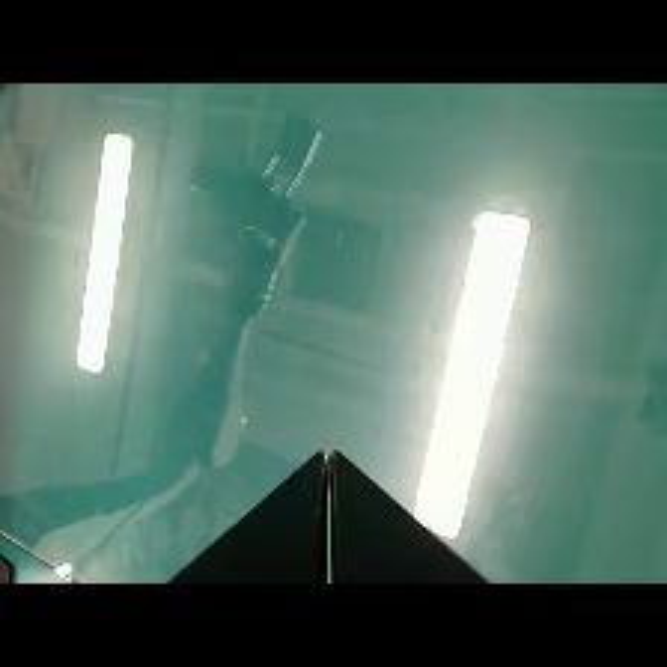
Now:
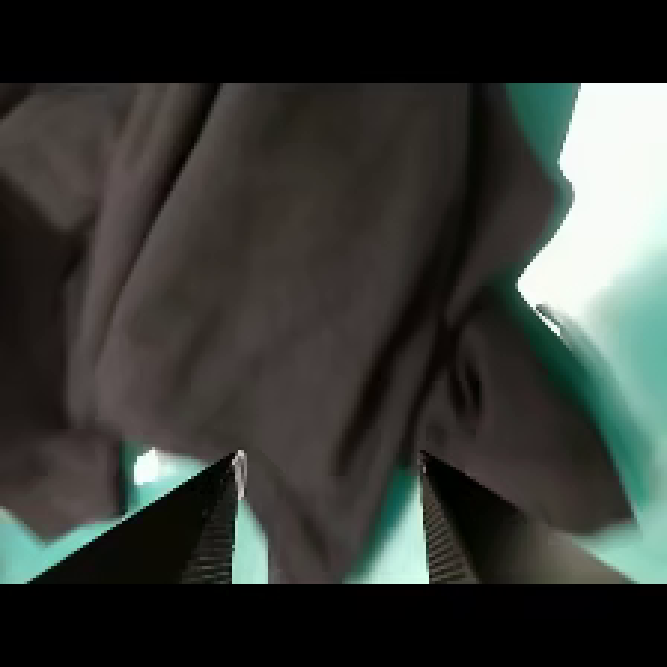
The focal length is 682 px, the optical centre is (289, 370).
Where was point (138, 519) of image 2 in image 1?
on the gripper
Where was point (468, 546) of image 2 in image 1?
on the gripper
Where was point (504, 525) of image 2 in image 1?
on the gripper
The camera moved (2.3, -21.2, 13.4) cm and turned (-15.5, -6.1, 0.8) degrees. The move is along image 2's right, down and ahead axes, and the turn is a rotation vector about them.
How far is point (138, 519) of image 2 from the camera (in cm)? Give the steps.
Match in image 1: it moves with the camera, so can't triangulate
Depth ~ 12.7 cm
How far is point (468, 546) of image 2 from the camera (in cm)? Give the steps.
Match in image 1: it moves with the camera, so can't triangulate
Depth ~ 12.5 cm
